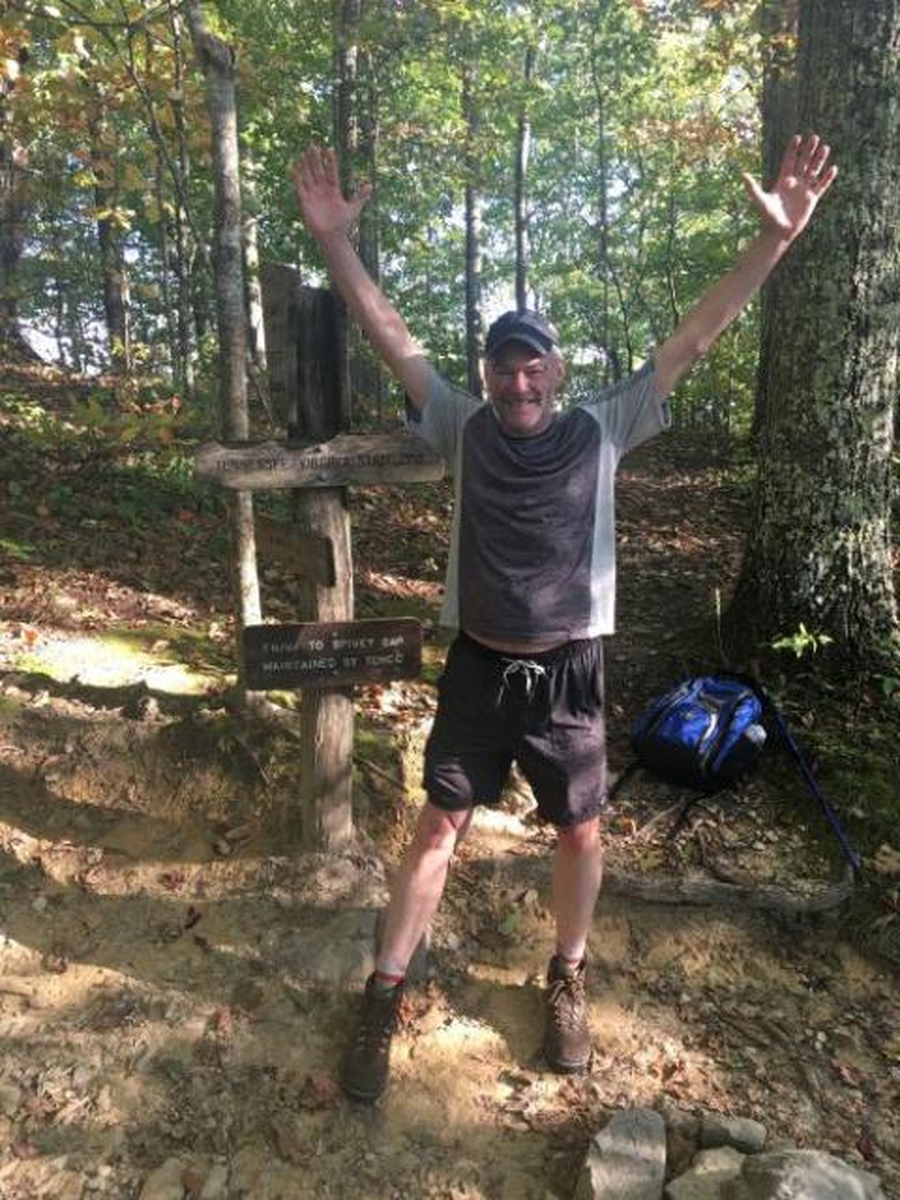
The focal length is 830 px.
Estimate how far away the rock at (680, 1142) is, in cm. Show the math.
Edges: (666, 1098), (675, 1175)
True span ≈ 28.6 cm
Span in pixels = √((675 - 666)² + (1175 - 1098)²) = 78 px
Distance from the camera = focal length · true span / span in pixels = 830 · 28.6 / 78 = 304.3 cm
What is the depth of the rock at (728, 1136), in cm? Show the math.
Edges: (698, 1129), (768, 1137)
True span ≈ 25.8 cm
Span in pixels = √((768 - 698)² + (1137 - 1129)²) = 70 px
Distance from the camera = focal length · true span / span in pixels = 830 · 25.8 / 70 = 305.9 cm
